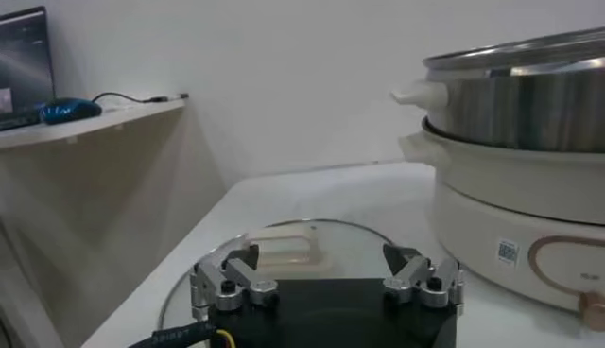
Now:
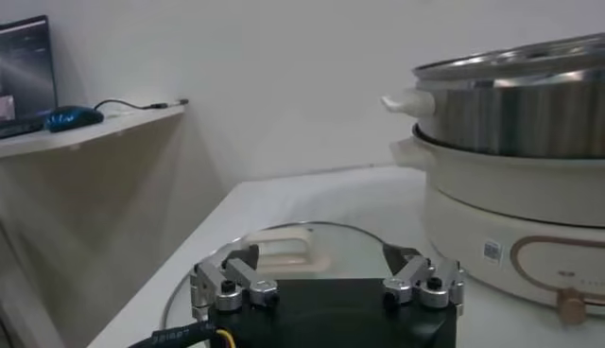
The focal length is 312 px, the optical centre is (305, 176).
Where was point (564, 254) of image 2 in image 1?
[588, 256]
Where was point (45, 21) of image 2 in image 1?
[43, 12]
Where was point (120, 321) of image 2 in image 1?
[115, 320]
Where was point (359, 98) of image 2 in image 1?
[364, 93]
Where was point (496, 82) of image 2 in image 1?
[514, 70]
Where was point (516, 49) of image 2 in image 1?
[532, 41]
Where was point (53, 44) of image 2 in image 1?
[51, 37]
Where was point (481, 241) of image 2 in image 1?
[496, 241]
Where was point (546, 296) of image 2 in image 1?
[567, 300]
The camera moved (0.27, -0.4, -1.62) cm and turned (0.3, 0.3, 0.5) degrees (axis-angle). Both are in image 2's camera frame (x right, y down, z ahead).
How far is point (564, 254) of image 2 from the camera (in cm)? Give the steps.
Same point in image 1: (588, 256)
Lens distortion: small
Corrected for the turn = (588, 256) rotated by (-0.3, -0.3, -0.5) degrees = (586, 255)
Disparity in x = 586 - 564 = 22 px
Pixels from centre = 586 - 305 = 281 px
Depth = (focal length · move right - pixels from centre · move ahead) / disparity = (312 · 0.27 - 281 · (-1.62)) / 22 = (84.24 - (-455.22)) / 22 = 539.46 / 22 = 24.5 cm
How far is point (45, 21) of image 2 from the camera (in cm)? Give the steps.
Same point in image 1: (43, 12)
Lens distortion: small
Corrected for the turn = (43, 12) rotated by (-0.3, -0.3, -0.5) degrees = (40, 16)
Disparity in x = 40 - 45 = -5 px, too small to triangulate
Depth by eye ≈ 72.0 cm
